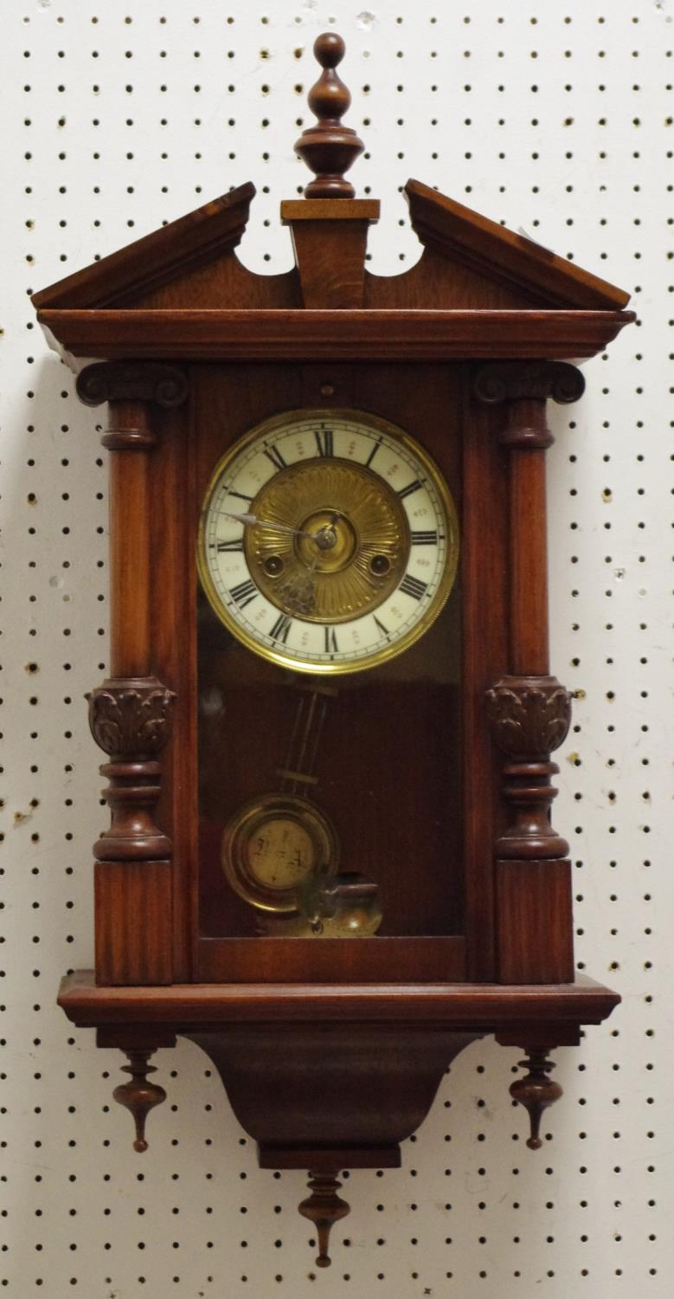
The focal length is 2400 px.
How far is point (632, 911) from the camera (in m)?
1.62
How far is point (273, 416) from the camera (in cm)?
149.0
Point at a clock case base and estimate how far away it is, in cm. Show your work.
Location: (335, 1049)
Edges: (78, 1025), (612, 1010)
Size in the image = √((612 - 78)² + (1025 - 1010)²) = 534 px
Real size ≈ 33.2 cm
Distance from the camera = focal length × real size / size in the image = 2400 × 33.2 / 534 = 149.2 cm
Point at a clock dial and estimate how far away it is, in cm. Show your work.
Location: (326, 540)
Edges: (311, 410), (344, 670)
Size in the image = √((344 - 311)² + (670 - 410)²) = 262 px
Real size ≈ 16.3 cm
Distance from the camera = focal length × real size / size in the image = 2400 × 16.3 / 262 = 149.3 cm
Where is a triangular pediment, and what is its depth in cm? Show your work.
Location: (170, 265)
Edges: (38, 306), (240, 239)
Size in the image = √((240 - 38)² + (306 - 239)²) = 213 px
Real size ≈ 13.0 cm
Distance from the camera = focal length × real size / size in the image = 2400 × 13.0 / 213 = 146.5 cm
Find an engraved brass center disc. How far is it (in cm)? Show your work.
Location: (327, 540)
Edges: (316, 621), (341, 460)
Size in the image = √((341 - 316)² + (621 - 460)²) = 163 px
Real size ≈ 10.1 cm
Distance from the camera = focal length × real size / size in the image = 2400 × 10.1 / 163 = 148.7 cm
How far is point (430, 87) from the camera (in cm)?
163.3
